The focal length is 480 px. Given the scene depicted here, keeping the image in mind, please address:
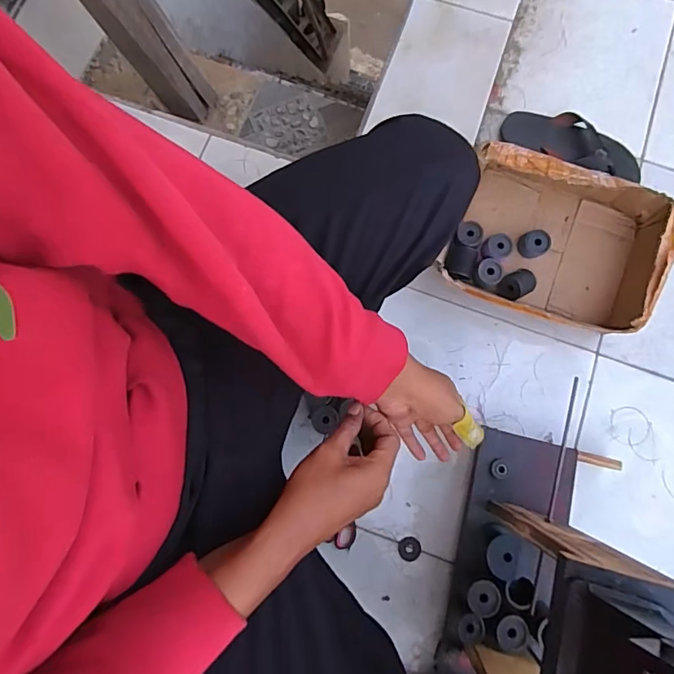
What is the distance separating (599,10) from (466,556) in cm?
110.0

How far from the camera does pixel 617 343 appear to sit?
0.817 m

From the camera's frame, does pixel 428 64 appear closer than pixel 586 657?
No

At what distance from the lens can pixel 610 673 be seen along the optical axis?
1.189 ft

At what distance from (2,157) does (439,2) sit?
95.7cm

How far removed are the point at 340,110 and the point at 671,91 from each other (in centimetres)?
69.8

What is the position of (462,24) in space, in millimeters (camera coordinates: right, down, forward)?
(249, -614, 870)

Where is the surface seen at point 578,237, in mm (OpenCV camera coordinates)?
(440, -182, 822)

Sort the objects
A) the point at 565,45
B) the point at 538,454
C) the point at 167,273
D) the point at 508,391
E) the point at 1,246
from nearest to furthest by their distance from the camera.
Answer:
the point at 1,246 → the point at 167,273 → the point at 538,454 → the point at 508,391 → the point at 565,45

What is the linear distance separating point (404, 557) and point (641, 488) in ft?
1.337

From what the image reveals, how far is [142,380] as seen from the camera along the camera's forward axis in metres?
0.399

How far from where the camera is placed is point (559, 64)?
2.976 ft

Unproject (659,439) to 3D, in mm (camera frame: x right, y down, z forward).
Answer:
(547, 170, 786)

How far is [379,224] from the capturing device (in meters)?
0.496

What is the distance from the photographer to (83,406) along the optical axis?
0.962 ft

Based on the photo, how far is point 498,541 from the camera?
2.208 feet

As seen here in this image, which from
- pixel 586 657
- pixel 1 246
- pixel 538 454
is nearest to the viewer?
pixel 1 246

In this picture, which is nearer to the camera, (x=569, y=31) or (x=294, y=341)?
(x=294, y=341)

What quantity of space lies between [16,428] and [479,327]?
27.82 inches

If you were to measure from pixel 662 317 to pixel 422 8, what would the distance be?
2.432ft

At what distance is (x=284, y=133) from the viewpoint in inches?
42.71

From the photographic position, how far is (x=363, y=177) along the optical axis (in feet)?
1.628

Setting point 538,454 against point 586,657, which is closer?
point 586,657
